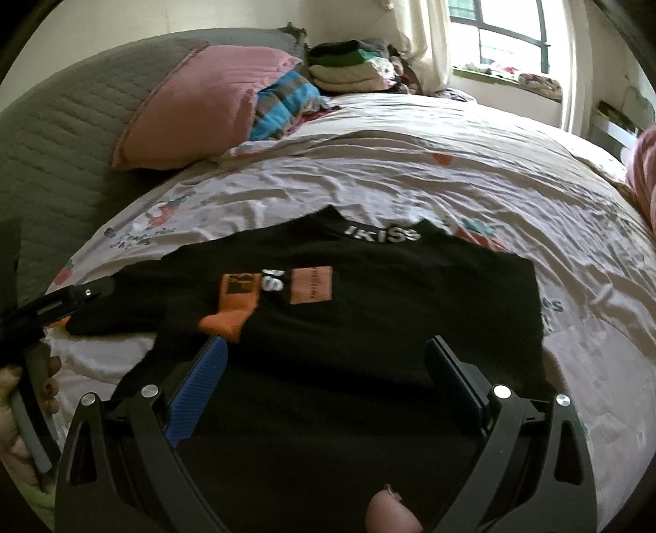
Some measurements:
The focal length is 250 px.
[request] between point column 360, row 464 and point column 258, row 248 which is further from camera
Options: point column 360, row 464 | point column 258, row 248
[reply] point column 258, row 248
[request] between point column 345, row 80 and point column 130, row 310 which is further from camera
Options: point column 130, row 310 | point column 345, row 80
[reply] point column 345, row 80
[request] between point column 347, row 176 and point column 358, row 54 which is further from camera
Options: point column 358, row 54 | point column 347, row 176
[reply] point column 358, row 54
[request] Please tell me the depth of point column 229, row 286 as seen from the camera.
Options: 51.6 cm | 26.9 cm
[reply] 26.9 cm
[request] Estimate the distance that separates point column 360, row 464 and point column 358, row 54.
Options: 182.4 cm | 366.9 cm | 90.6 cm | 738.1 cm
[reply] 182.4 cm
